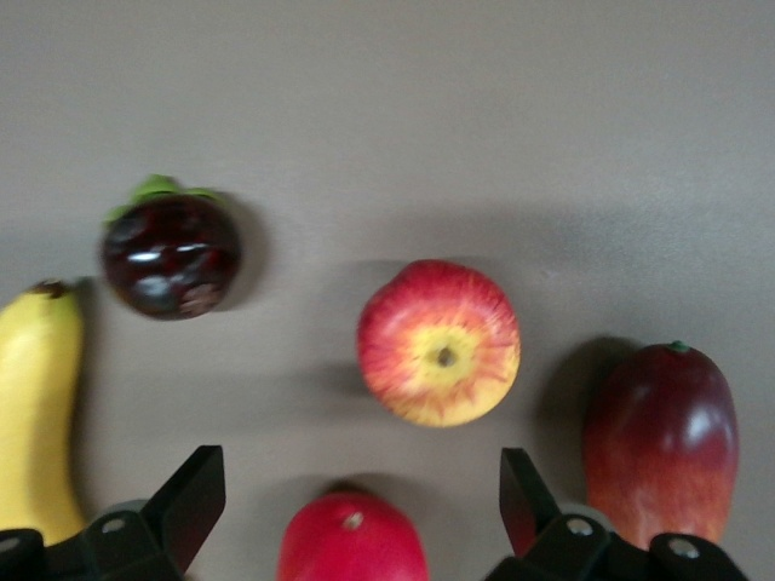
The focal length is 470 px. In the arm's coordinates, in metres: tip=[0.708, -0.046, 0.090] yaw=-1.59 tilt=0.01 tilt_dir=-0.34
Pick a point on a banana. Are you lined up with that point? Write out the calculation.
Banana: pixel (38, 410)
Spot straight below the gripper: (372, 397)
Error right in the picture ≈ -0.162 m
Error up in the picture ≈ 0.004 m
Picture right, in the arm's axes = (cos(yaw), sin(yaw)) = (cos(-1.59), sin(-1.59)) = (-0.019, -1.000)
Picture up, in the arm's axes = (-sin(yaw), cos(yaw)) = (1.000, -0.019)
Move = error right × picture right + error up × picture up = -0.162 × (-0.019, -1.000) + 0.004 × (1.000, -0.019) = (0.007, 0.162) m
Target = tip + move = (0.708, -0.046) + (0.007, 0.162) = (0.715, 0.116) m
Length of the move = √(0.007² + 0.162²) = 0.162 m
Lined up (within 0.02 m)? 0.162 ≥ 0.02, so no
